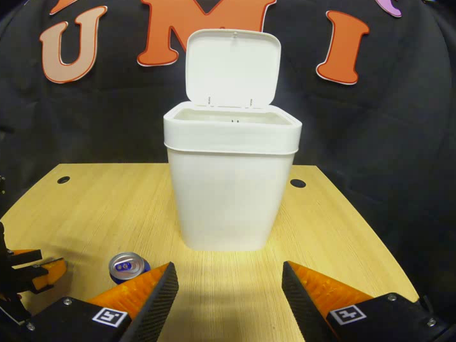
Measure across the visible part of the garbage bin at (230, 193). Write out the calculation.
Actual size ≈ 18.0 cm
Opposite edges: (164, 140), (299, 140)
Size in pixels = 299 - 164 = 135 px
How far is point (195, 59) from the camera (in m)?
0.34
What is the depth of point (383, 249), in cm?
35.3
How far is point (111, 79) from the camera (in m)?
0.45
